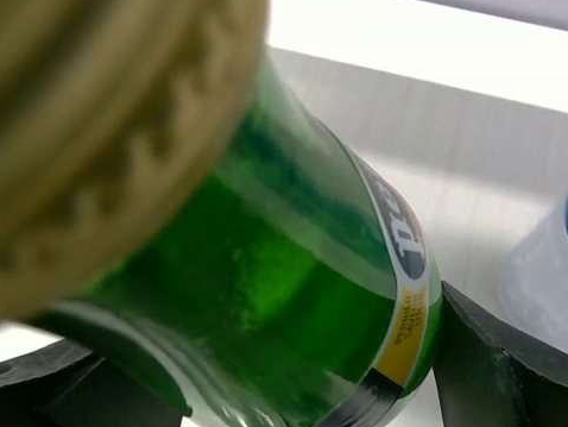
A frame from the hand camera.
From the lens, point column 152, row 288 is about 6 centimetres away.
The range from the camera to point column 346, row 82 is 35 centimetres.
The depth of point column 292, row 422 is 9 centimetres.
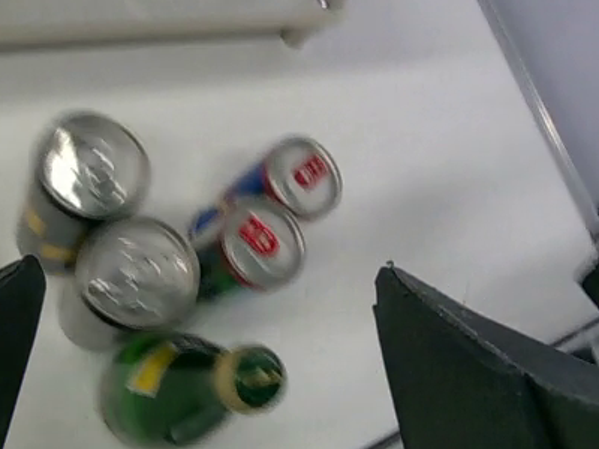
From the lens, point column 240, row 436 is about 42 centimetres away.
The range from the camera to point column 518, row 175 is 69 centimetres.
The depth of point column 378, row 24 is 64 centimetres.
